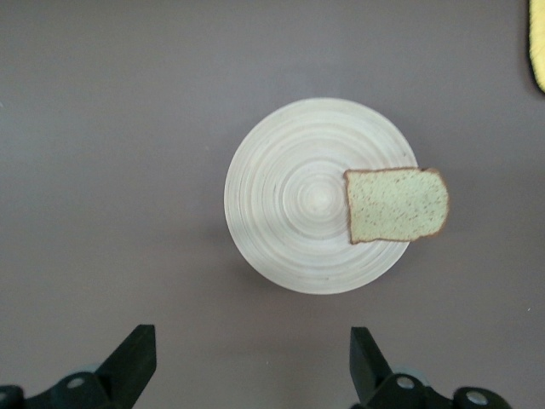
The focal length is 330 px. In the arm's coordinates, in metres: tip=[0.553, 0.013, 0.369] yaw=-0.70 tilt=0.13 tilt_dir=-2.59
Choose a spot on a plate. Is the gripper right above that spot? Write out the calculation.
Plate: at (284, 200)
Spot straight below the gripper: (277, 199)
Error right in the image ≈ 0.010 m
Error up in the image ≈ -0.002 m
Image right, in the arm's axes = (cos(yaw), sin(yaw)) = (cos(-0.70), sin(-0.70)) = (0.765, -0.644)
Image up, in the arm's axes = (-sin(yaw), cos(yaw)) = (0.644, 0.765)
Move = error right × image right + error up × image up = 0.010 × (0.765, -0.644) + (-0.002) × (0.644, 0.765) = (0.006, -0.008) m
Target = tip + move = (0.553, 0.013) + (0.006, -0.008) = (0.559, 0.005) m
Length of the move = √(0.006² + (-0.008)²) = 0.010 m
Lined up (within 0.02 m)? 0.010 < 0.02, so yes
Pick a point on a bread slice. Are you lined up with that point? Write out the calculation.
Bread slice: at (398, 204)
Spot straight below the gripper: (277, 199)
Error right in the image ≈ 0.176 m
Error up in the image ≈ -0.002 m
Image right, in the arm's axes = (cos(yaw), sin(yaw)) = (cos(-0.70), sin(-0.70)) = (0.765, -0.644)
Image up, in the arm's axes = (-sin(yaw), cos(yaw)) = (0.644, 0.765)
Move = error right × image right + error up × image up = 0.176 × (0.765, -0.644) + (-0.002) × (0.644, 0.765) = (0.133, -0.115) m
Target = tip + move = (0.553, 0.013) + (0.133, -0.115) = (0.686, -0.102) m
Length of the move = √(0.133² + (-0.115)²) = 0.176 m
Lined up (within 0.02 m)? 0.176 ≥ 0.02, so no
